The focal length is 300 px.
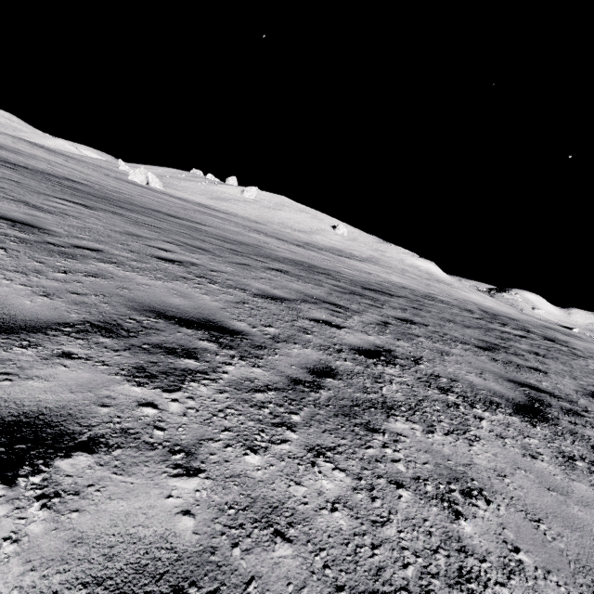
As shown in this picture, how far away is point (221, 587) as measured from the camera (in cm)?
100

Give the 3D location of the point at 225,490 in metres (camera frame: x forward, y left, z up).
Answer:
(1.36, 0.33, -0.89)

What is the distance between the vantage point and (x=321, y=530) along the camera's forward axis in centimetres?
133

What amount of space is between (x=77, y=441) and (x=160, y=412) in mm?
410

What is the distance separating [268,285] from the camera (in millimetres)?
6523

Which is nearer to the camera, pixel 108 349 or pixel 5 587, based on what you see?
pixel 5 587

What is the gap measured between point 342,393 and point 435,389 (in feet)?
5.24

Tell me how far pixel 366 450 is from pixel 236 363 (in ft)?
4.07

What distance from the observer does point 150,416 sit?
1651 mm

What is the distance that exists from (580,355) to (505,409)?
55.7ft

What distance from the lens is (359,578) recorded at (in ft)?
3.87

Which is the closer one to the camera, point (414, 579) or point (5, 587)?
point (5, 587)

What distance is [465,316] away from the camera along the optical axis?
15875mm

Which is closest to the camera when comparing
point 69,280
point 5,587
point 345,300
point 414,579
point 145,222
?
point 5,587

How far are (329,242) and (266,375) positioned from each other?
58.0 m

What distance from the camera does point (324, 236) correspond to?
211ft

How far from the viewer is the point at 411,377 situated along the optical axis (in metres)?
3.74

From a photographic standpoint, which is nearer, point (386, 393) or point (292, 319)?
point (386, 393)

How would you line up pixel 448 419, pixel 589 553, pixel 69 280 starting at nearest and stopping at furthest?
pixel 589 553 < pixel 448 419 < pixel 69 280

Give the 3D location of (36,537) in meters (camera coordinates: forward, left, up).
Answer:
(0.97, 0.85, -0.79)

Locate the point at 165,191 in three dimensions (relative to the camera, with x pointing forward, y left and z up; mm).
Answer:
(49500, 21888, 17557)

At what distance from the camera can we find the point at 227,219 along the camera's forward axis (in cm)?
3509

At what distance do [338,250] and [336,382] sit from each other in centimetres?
4905
